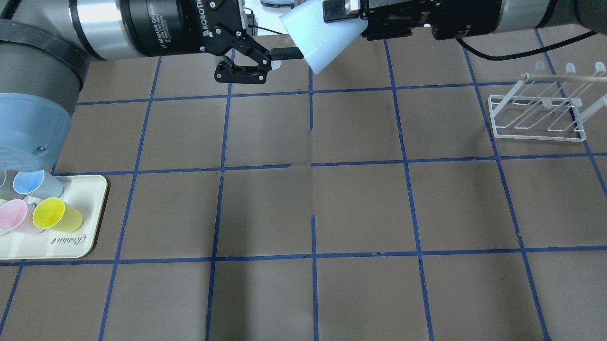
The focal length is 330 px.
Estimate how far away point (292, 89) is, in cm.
98.7
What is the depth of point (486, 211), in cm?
80.6
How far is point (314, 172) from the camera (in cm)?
87.2
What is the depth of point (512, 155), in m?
0.865
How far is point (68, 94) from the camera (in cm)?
32.0
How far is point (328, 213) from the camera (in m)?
0.827
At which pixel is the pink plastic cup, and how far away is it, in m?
(13, 212), 0.821 m
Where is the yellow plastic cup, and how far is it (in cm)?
(54, 214), 82.7 cm
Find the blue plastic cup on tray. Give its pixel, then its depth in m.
(39, 182), 0.827 m
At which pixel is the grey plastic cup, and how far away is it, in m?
(8, 192), 0.838 m
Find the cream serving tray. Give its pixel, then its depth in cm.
(87, 193), 87.9 cm
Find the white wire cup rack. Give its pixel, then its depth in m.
(556, 112), 0.890 m
